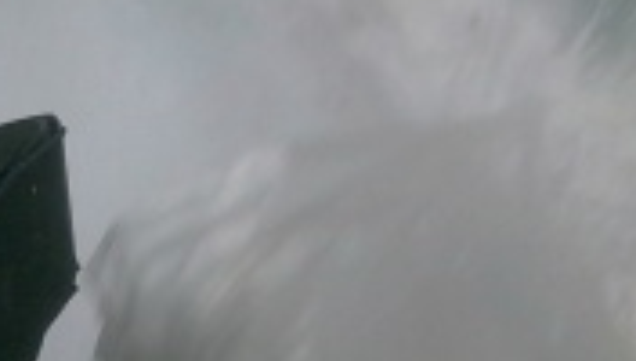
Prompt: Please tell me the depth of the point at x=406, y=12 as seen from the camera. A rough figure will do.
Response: 25 centimeters

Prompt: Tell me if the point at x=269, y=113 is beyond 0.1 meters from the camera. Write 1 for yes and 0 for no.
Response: 1

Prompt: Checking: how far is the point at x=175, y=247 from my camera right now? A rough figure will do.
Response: 20 centimeters

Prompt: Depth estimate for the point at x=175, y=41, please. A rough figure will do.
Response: 24 centimeters

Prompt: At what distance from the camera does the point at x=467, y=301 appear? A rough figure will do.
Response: 20 centimeters

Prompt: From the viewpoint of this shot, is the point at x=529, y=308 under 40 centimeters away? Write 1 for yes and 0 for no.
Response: 1

